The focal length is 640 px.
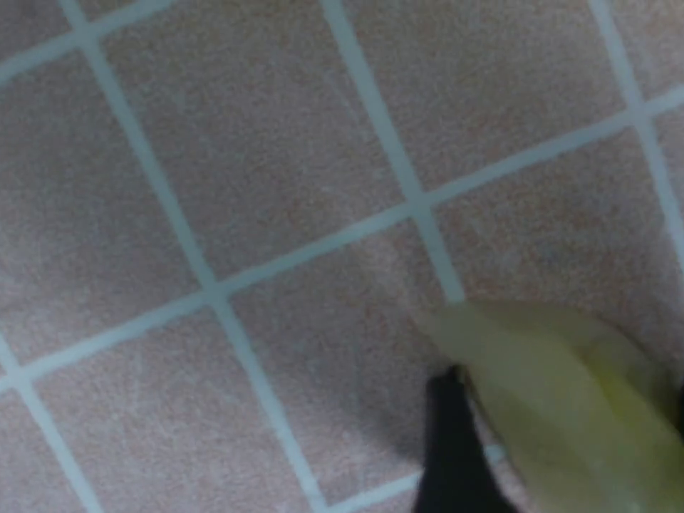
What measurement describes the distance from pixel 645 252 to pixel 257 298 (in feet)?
0.23

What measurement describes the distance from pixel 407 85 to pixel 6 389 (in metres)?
0.09

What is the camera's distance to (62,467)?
0.392 feet

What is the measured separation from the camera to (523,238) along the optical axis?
117 millimetres

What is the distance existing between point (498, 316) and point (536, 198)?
0.02 m

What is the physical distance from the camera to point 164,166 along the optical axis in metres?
0.11

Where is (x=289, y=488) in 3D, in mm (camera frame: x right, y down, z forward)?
(-10, 44, 123)

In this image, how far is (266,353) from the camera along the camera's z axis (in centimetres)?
11.8

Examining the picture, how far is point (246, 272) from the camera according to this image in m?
0.12

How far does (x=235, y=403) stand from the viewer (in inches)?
4.70

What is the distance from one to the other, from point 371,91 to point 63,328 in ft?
0.23

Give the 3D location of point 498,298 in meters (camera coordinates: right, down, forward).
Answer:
(0.028, 0.008, 0.119)

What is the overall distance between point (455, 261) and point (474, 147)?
0.067 feet

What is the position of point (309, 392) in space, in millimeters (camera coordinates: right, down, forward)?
(-6, 25, 120)

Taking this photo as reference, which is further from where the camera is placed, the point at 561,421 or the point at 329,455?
the point at 329,455

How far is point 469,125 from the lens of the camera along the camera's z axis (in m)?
0.11

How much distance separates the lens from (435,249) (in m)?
0.12

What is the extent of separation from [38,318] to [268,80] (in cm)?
5.9

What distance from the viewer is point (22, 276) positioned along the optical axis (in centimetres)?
11.3
